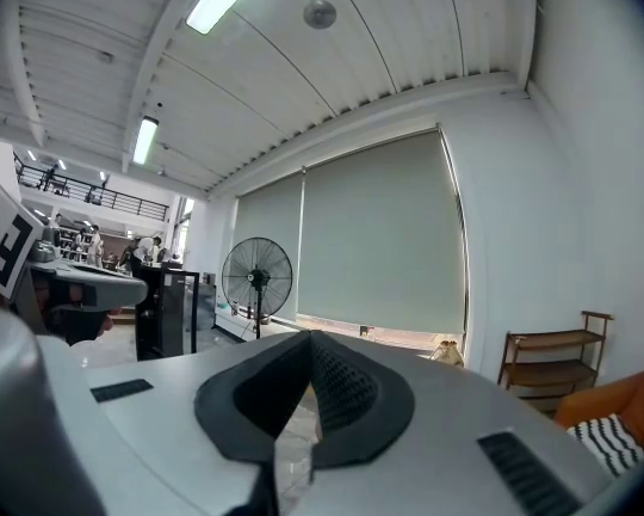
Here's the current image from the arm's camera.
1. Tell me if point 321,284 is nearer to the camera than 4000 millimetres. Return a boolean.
true
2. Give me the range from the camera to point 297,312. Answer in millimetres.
2142
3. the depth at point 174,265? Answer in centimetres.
341.7
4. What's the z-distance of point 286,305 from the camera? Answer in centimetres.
224.9
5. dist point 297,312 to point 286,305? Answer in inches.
7.6
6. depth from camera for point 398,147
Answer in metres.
1.646
